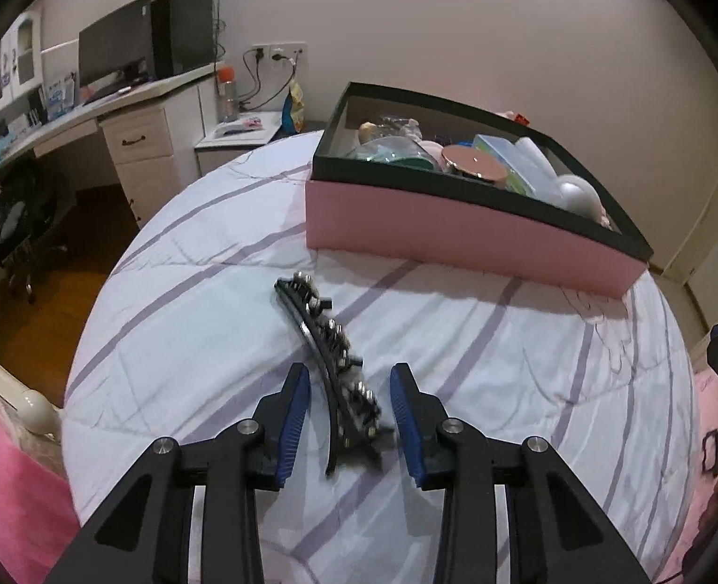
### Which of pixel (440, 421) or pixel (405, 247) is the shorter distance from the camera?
pixel (440, 421)

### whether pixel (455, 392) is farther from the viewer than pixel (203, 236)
no

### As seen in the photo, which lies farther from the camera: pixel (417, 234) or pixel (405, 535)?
pixel (417, 234)

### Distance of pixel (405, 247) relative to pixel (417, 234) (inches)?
0.4

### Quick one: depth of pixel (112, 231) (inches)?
44.7

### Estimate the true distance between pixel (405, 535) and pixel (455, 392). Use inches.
2.6

